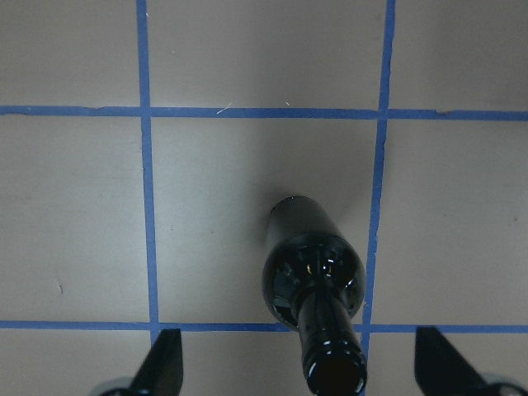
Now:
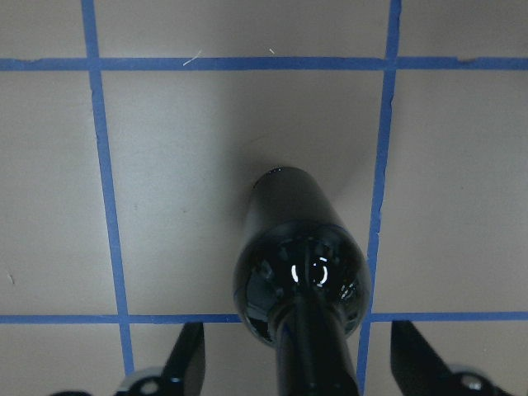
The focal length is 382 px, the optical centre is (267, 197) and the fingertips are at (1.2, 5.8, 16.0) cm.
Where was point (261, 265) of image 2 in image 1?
[283, 266]
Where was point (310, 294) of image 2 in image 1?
[321, 283]
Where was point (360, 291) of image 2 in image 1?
[357, 288]
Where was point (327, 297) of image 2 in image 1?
[334, 285]
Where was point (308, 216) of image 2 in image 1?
[318, 229]
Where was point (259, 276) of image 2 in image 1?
[282, 274]
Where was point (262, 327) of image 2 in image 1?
[286, 312]
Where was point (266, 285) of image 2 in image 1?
[287, 280]
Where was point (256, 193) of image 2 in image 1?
[274, 215]
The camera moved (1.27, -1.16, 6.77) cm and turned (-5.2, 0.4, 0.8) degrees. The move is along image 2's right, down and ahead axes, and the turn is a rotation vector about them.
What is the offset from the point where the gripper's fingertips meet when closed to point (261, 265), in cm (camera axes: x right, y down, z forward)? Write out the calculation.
In image 1: (283, 266)
Lens distortion: small
Corrected for the turn = (283, 266) rotated by (5.2, -0.4, -0.8) degrees = (281, 230)
Shift in y = 230 - 265 = -35 px
Pixels from centre = 230 - 197 = 33 px
Depth = (focal length * move down - pixels from centre * move ahead) / shift = (382 * (-1.16) - 33 * 6.77) / (-35) = (-443.12 - 223.41) / (-35) = -666.53 / (-35) = 19.0 cm
Right of the camera = (x - centre x) * depth / focal length = (261 - 267) * 19.0 / 382 = -0.3 cm
Down from the camera = (y - centre y) * depth / focal length = (265 - 197) * 19.0 / 382 = 3.4 cm
From the fingertips = (right, down, depth) - fingertips = (-0.3, 3.4, 19.0) - (1.2, 5.8, 16.0) = (-1.5, -2.4, 3.0) cm
Between the fingers? no
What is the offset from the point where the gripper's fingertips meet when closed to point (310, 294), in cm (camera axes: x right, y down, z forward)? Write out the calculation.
In image 1: (321, 283)
Lens distortion: small
Corrected for the turn = (321, 283) rotated by (5.2, -0.4, -0.8) degrees = (318, 246)
Shift in y = 246 - 294 = -48 px
Pixels from centre = 246 - 197 = 49 px
Depth = (focal length * move down - pixels from centre * move ahead) / shift = (382 * (-1.16) - 49 * 6.77) / (-48) = (-443.12 - 331.73) / (-48) = -774.85 / (-48) = 16.1 cm
Right of the camera = (x - centre x) * depth / focal length = (310 - 267) * 16.1 / 382 = 1.8 cm
Down from the camera = (y - centre y) * depth / focal length = (294 - 197) * 16.1 / 382 = 4.1 cm
From the fingertips = (right, down, depth) - fingertips = (1.8, 4.1, 16.1) - (1.2, 5.8, 16.0) = (0.6, -1.7, 0.1) cm
Between the fingers? maybe
